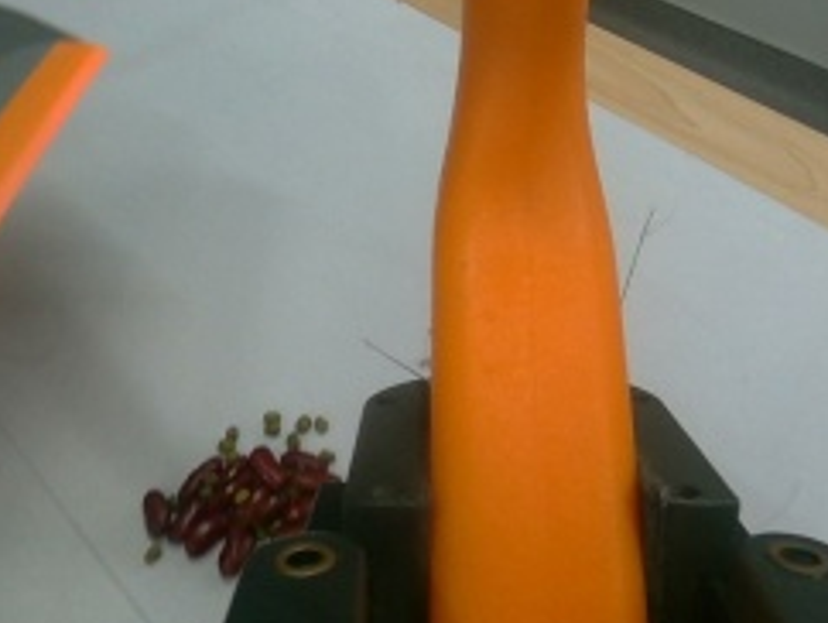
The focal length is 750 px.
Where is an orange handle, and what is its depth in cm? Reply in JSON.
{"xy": [538, 611], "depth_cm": 7.5}
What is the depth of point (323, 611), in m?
0.064
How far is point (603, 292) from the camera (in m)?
0.093
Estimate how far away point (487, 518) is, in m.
0.079
